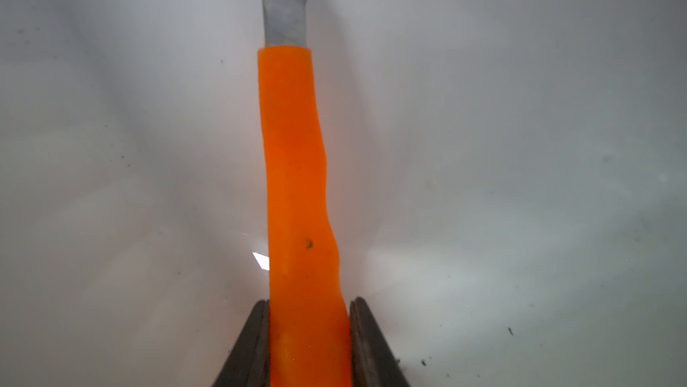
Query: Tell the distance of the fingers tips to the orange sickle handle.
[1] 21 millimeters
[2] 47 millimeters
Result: 1
